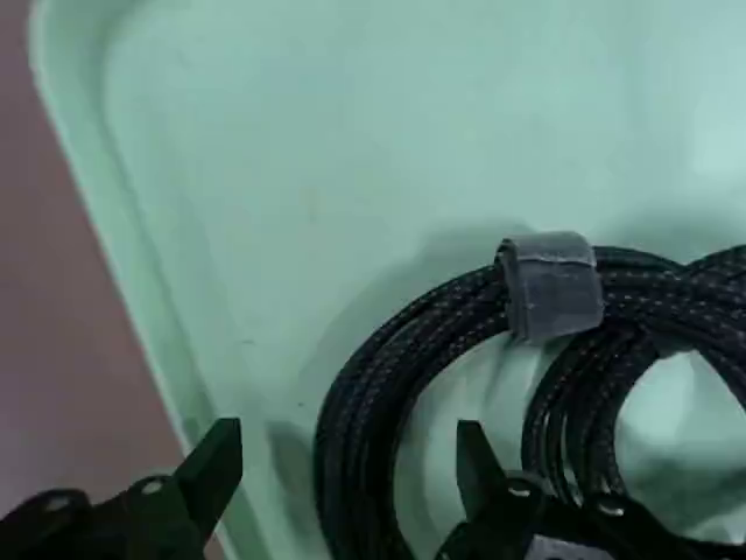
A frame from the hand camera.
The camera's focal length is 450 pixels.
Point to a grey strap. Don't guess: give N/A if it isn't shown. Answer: 549,286
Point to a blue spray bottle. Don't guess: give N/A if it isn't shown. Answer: N/A
